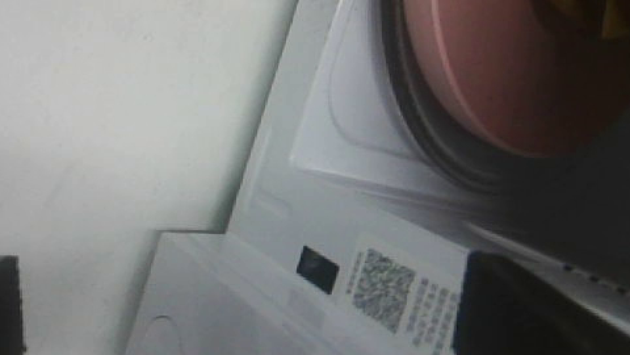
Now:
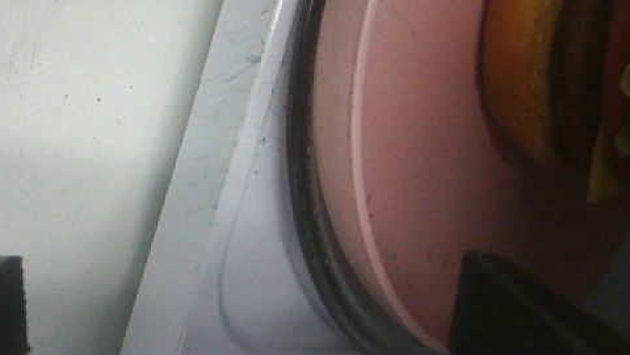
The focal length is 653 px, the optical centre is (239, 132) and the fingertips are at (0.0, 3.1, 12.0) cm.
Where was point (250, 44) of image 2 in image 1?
out of view
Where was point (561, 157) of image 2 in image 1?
[582, 7]
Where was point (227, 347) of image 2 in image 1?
[334, 134]
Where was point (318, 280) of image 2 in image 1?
[401, 103]
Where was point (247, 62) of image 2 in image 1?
out of view
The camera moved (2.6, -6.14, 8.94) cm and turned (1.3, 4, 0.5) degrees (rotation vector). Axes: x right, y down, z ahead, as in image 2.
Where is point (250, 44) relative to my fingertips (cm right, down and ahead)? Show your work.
Match in image 1: out of view, so can't triangulate
Depth ≈ 19.8 cm
Right of the camera = (x - centre x) * depth / focal length = (250 - 239) * 19.8 / 653 = 0.3 cm
Down from the camera = (y - centre y) * depth / focal length = (44 - 132) * 19.8 / 653 = -2.7 cm
Offset = (right, down, depth) - fingertips = (0.3, -2.7, 19.8) - (0.0, 3.1, 12.0) = (0.3, -5.8, 7.8) cm
Between the fingers? no
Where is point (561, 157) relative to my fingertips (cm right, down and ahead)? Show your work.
Match in image 1: (582, 7)
Lens distortion: small
Without the rotation = (582, 7) rotated by (-1.3, -4, -0.5) degrees = (524, 23)
Parallax in y = 23 - 157 = -134 px
Pixels from centre = 23 - 132 = -109 px
Depth = (focal length * move down - pixels from centre * move ahead) / parallax = (653 * (-6.14) - (-109) * 8.94) / (-134) = (-4009.42 - (-974.46)) / (-134) = -3034.96 / (-134) = 22.6 cm
Right of the camera ≈ 11.0 cm
Down from the camera ≈ 0.9 cm
Offset = (right, down, depth) - fingertips = (11.0, 0.9, 22.6) - (0.0, 3.1, 12.0) = (11.0, -2.2, 10.6) cm
Between the fingers? no
